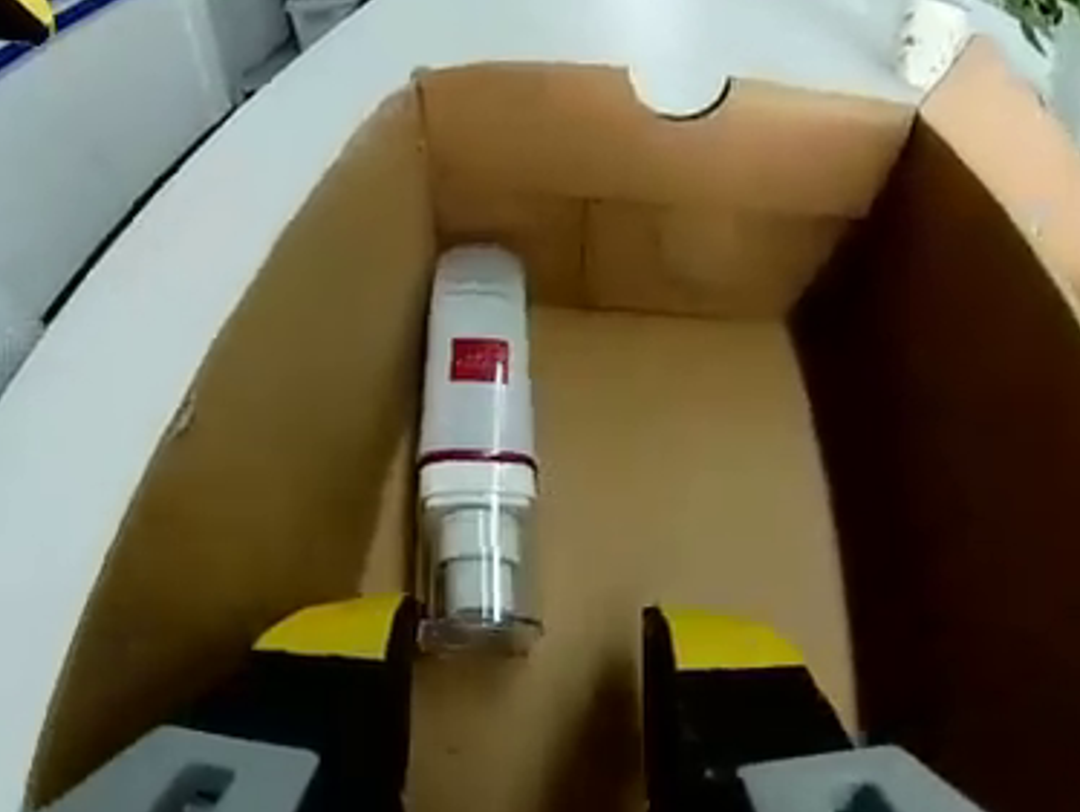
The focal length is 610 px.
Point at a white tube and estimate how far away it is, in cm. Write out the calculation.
Pixel: (480, 406)
Opposite edges: (419, 449), (531, 447)
Size in pixels = sqrt((531 - 419)^2 + (449 - 447)^2) = 112 px
True size: about 2.6 cm
Distance = focal length * true size / size in pixels = 610 * 2.6 / 112 = 14.2 cm
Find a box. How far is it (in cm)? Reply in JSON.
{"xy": [879, 400], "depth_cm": 15.9}
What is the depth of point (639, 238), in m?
0.19
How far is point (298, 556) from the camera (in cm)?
10.7
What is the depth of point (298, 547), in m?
0.11
